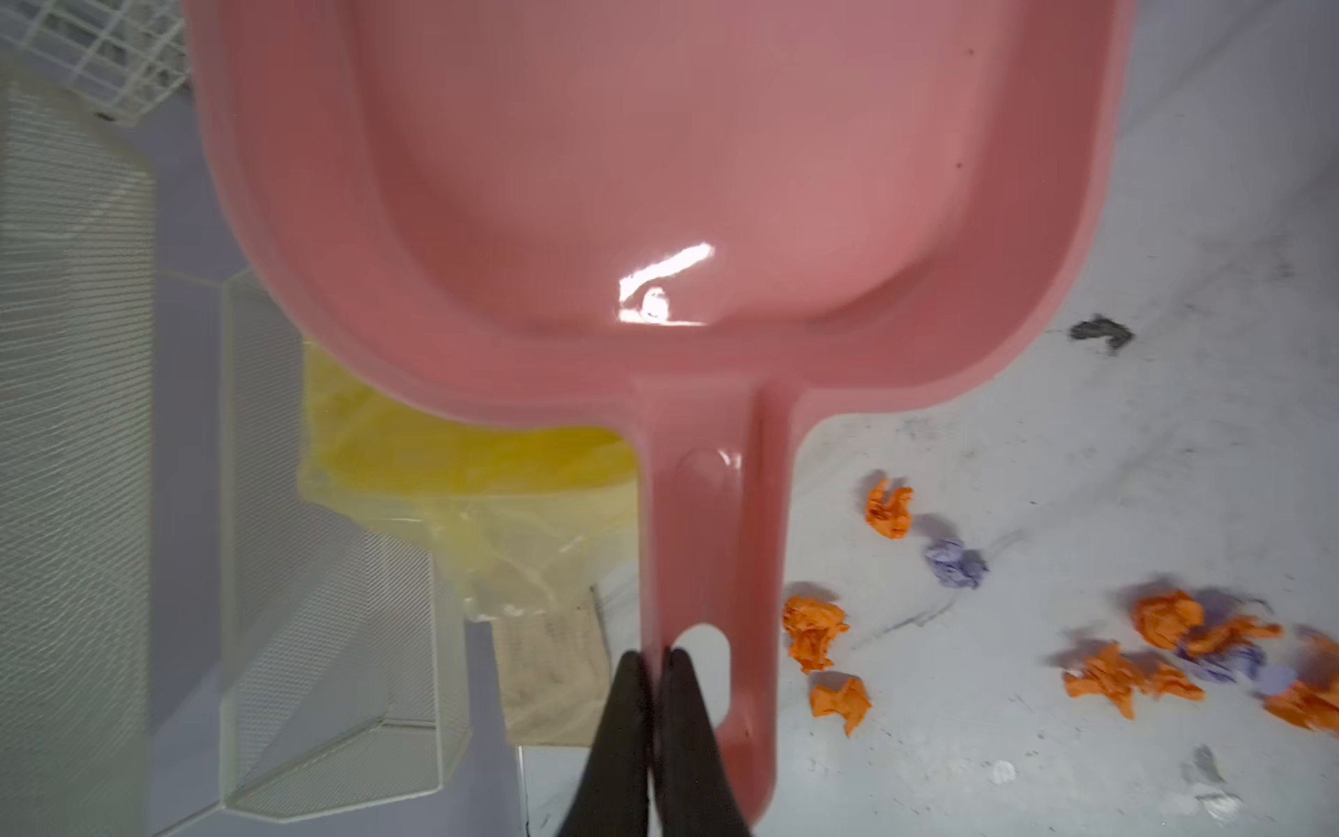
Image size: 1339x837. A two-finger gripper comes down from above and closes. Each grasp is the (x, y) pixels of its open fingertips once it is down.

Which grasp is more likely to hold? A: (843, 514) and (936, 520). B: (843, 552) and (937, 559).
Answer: A

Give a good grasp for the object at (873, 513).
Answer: [[852, 505], [927, 513]]

